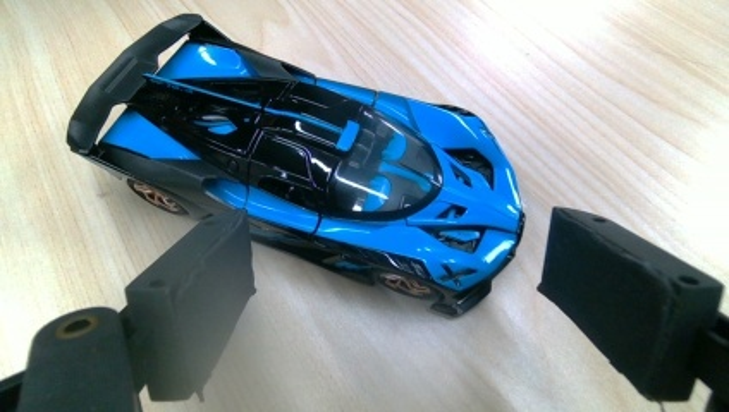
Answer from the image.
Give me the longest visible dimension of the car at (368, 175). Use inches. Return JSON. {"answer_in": 5.8}
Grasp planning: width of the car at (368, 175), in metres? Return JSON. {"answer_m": 0.062}
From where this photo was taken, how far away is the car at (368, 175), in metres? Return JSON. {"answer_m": 0.113}
